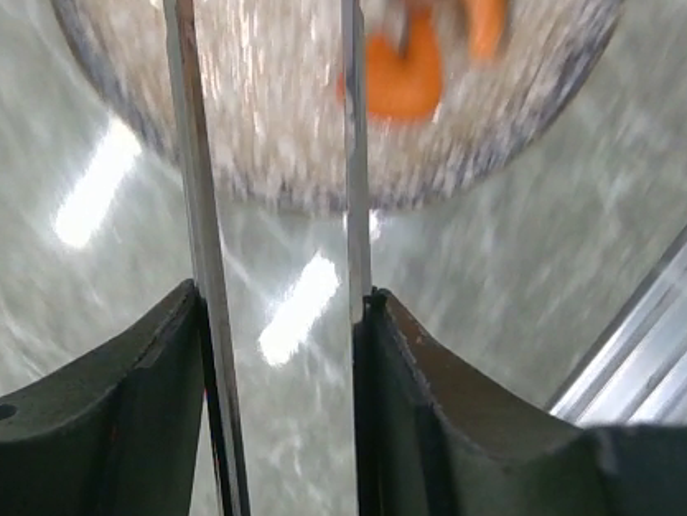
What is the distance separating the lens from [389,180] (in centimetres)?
32.9

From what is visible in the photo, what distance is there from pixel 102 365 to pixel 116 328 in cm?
27.7

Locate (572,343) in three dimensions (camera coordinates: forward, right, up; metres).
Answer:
(0.391, 0.135, -0.050)

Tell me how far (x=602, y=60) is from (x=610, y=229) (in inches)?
3.73

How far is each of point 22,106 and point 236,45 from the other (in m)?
0.112

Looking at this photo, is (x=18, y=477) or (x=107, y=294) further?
(x=107, y=294)

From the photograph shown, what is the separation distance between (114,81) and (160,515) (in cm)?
25.8

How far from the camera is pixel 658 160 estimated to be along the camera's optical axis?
1.180ft

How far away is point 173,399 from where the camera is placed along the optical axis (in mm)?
84

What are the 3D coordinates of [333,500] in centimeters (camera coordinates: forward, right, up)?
(40.6, -0.7, -14.9)

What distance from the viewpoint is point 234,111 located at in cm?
31.5

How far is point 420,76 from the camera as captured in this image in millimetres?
303

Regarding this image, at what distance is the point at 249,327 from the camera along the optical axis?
0.363 metres

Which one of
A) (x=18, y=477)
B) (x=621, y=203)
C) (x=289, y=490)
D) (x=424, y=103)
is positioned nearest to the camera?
(x=18, y=477)

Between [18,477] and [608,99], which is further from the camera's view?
[608,99]

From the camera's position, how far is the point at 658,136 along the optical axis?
0.355 metres

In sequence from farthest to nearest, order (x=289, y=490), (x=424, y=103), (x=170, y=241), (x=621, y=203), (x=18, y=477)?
(x=289, y=490) > (x=621, y=203) > (x=170, y=241) > (x=424, y=103) > (x=18, y=477)

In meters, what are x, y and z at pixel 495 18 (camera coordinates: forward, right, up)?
(0.293, 0.070, 0.110)

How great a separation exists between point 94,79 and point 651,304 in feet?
1.084

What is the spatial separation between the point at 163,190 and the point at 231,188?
4.3 cm

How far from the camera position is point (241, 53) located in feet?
1.009

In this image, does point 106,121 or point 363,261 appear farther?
point 363,261

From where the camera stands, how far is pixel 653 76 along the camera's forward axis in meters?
0.344
